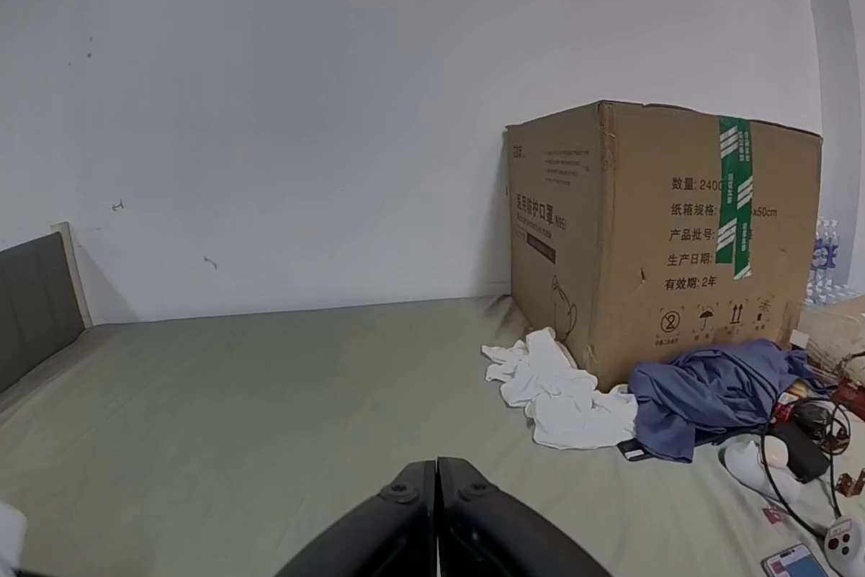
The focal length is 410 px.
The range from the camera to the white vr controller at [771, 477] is 39.2 centimetres.
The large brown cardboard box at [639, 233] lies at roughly 58.7 centimetres from the camera.
